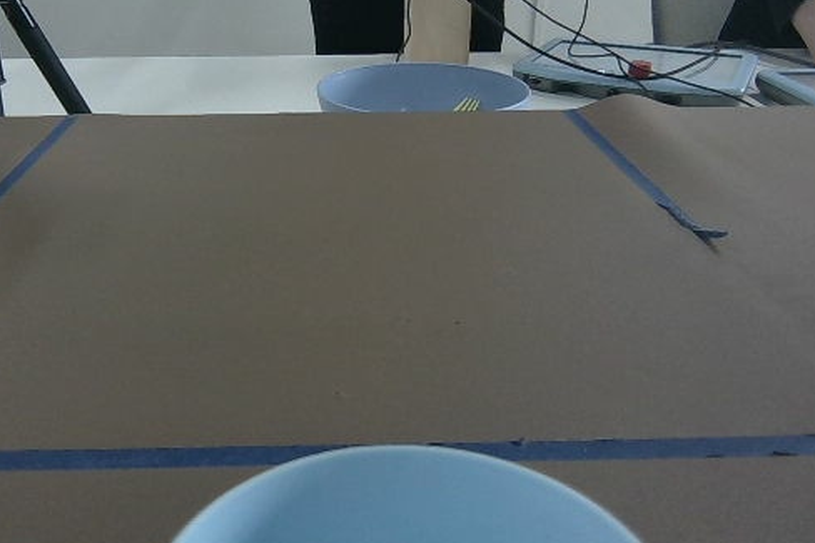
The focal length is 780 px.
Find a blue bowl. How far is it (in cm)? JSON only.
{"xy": [396, 86], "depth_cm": 79.0}
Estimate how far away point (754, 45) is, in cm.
134.2
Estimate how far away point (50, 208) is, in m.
0.46
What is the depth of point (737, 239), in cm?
41.1
